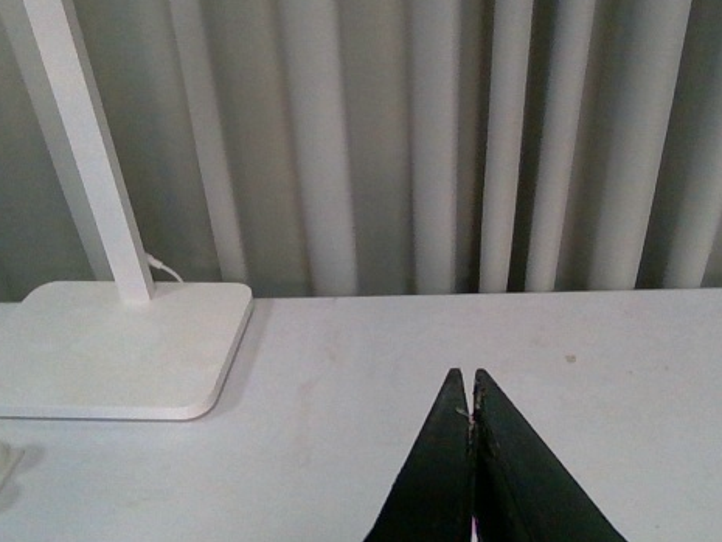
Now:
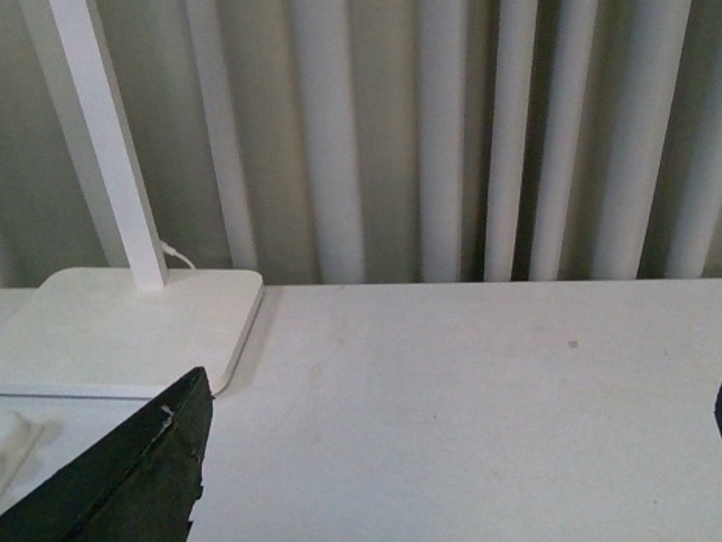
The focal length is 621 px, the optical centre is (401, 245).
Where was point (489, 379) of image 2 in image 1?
hidden
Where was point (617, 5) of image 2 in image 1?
[614, 9]
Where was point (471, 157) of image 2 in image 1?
[465, 165]
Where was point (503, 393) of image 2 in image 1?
hidden
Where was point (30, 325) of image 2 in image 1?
[10, 342]
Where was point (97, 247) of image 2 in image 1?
[82, 259]
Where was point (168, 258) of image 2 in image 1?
[154, 271]
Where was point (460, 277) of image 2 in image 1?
[455, 286]
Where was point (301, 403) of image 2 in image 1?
[291, 423]
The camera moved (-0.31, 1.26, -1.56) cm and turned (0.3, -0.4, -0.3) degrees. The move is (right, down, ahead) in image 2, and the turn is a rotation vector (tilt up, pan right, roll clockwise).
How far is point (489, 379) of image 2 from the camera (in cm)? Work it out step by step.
Same point in image 1: hidden, so can't triangulate
Depth by eye ≈ 48.7 cm
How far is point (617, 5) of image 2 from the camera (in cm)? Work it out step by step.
Same point in image 1: (614, 9)
Lens distortion: small
Without the rotation = (614, 9) rotated by (-0.3, 0.4, 0.3) degrees = (620, 13)
Parallax in y = 13 - 5 = 8 px, too small to triangulate
Depth by eye ≈ 51.7 cm
